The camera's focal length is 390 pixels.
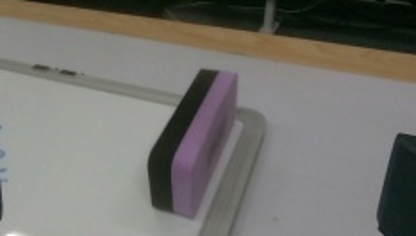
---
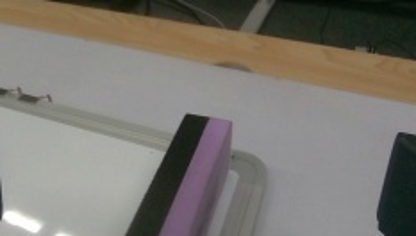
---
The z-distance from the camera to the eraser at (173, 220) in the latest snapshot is 0.180 m.
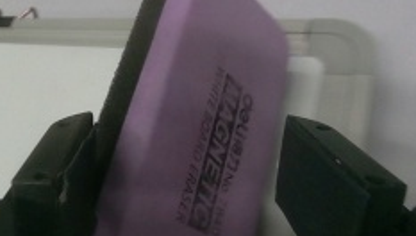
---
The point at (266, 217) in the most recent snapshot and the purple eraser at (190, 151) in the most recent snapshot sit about 0.044 m from each other.
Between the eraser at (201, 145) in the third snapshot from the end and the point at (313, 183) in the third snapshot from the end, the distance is 0.103 m.
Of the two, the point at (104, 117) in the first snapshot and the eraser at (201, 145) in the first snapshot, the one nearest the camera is the eraser at (201, 145) in the first snapshot.
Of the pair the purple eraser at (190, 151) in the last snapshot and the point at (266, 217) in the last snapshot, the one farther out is the point at (266, 217) in the last snapshot.
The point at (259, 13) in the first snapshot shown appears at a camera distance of 2.070 m.
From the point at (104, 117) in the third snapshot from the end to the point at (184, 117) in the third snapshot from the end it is 0.106 m.
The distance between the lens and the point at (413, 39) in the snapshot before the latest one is 1.637 m.
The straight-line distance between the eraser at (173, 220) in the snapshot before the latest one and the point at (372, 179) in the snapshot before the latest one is 0.161 m.
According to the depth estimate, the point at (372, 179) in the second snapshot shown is 0.280 m from the camera.
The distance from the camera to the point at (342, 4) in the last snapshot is 0.181 m.
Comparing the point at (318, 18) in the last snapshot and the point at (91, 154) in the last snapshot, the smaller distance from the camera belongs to the point at (91, 154) in the last snapshot.
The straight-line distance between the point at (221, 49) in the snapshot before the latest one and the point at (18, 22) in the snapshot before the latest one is 0.258 m.
